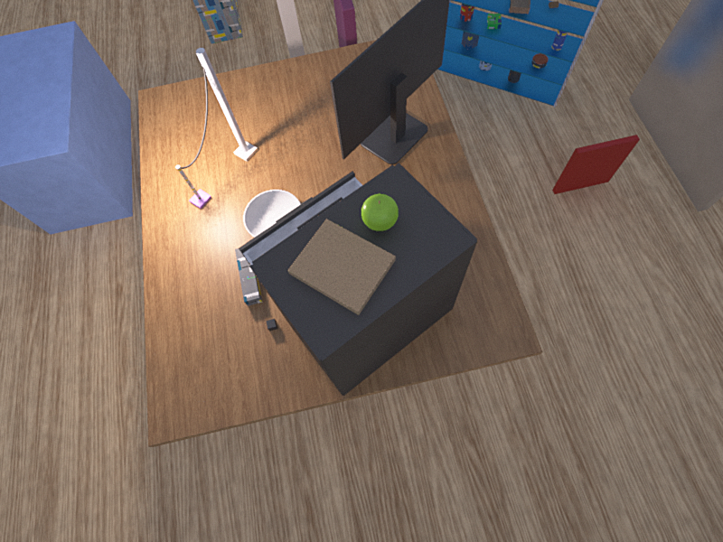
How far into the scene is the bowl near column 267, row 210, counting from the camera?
approx. 5.2 ft
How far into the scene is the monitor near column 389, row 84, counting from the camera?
approx. 4.7 ft
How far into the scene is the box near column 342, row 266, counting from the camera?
approx. 3.2 ft
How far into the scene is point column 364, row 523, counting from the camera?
approx. 6.3 ft
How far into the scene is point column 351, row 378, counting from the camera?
approx. 4.0 ft
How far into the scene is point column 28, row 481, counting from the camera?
approx. 6.8 ft
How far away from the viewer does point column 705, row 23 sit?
approx. 6.9 ft
